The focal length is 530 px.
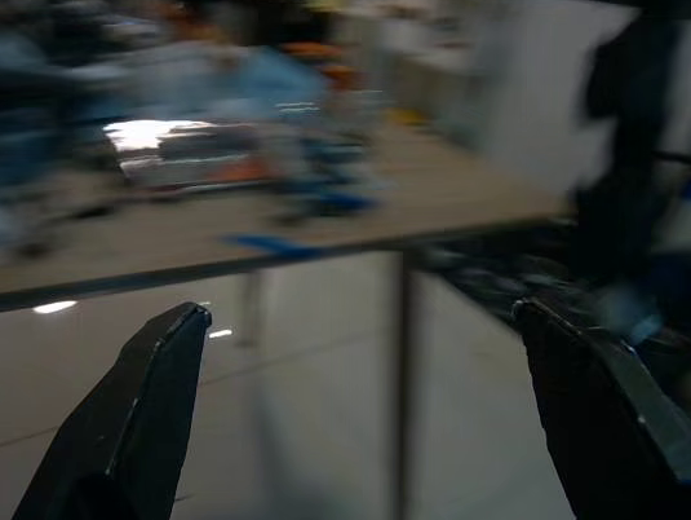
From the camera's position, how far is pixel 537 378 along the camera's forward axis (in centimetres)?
10.4

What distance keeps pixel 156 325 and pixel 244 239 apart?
35.0cm

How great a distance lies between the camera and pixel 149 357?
8.0cm

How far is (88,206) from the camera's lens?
1.393 ft

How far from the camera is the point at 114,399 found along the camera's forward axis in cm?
7.3

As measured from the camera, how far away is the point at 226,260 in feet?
1.339

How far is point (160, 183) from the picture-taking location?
48.7 cm

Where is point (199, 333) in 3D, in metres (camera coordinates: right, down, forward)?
(-0.028, 0.014, 0.100)

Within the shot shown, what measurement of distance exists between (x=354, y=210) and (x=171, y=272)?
0.699 ft

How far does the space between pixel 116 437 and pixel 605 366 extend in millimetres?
71

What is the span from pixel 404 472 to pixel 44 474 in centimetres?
87.3

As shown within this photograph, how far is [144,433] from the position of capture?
2.90 inches

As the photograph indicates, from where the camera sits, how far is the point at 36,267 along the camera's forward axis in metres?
0.350

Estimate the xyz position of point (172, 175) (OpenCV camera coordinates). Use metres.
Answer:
(-0.165, -0.081, 0.496)

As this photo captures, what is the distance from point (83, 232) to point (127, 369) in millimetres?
359

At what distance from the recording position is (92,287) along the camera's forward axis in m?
0.355

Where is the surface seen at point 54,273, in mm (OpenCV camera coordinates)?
(-197, 9, 349)
